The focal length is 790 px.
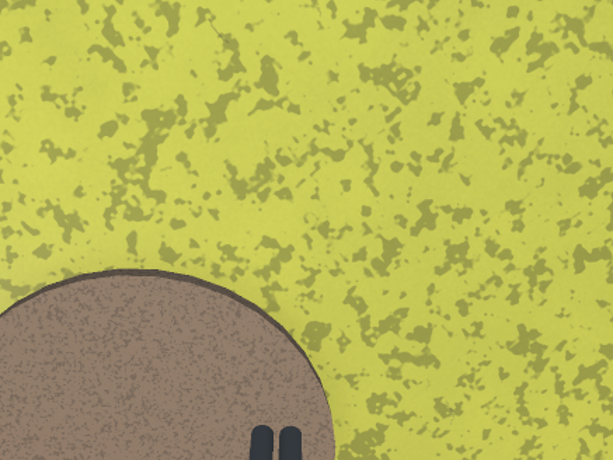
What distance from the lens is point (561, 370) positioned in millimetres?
176

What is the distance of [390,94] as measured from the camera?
6.06 inches

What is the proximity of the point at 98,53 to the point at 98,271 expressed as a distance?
43 mm

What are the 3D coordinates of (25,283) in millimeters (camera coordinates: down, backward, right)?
(11, -159, -57)

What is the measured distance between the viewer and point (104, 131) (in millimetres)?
151

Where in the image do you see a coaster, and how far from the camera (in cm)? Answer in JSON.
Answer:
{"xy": [128, 384], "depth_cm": 16.3}

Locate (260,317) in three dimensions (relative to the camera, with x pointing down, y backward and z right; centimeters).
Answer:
(1.8, -16.1, -0.9)

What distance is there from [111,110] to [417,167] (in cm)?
6.1

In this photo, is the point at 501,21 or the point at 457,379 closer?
the point at 501,21

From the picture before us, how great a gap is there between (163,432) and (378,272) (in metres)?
0.057

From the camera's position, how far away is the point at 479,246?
165mm

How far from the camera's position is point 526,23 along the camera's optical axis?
0.152m

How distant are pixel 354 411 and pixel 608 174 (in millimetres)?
73

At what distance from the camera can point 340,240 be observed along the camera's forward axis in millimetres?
162

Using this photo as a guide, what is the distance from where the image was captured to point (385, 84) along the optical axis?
0.153 m

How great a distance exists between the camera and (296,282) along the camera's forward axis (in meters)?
0.164
